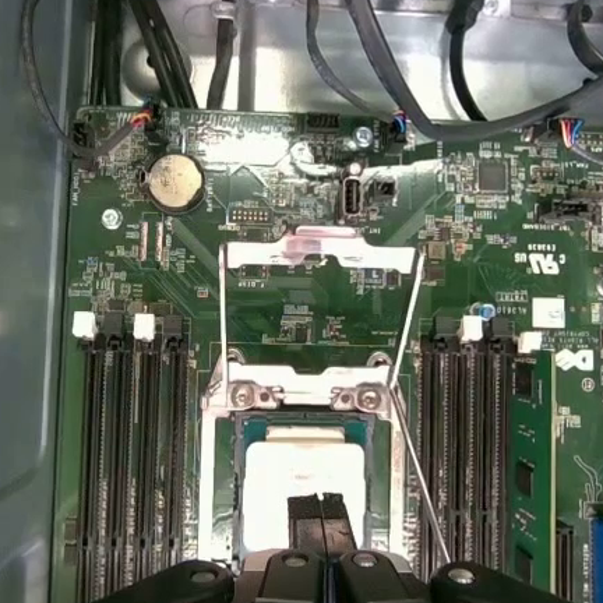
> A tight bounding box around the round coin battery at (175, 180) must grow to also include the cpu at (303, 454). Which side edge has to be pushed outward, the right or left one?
right
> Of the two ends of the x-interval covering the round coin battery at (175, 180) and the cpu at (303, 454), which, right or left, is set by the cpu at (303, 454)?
right
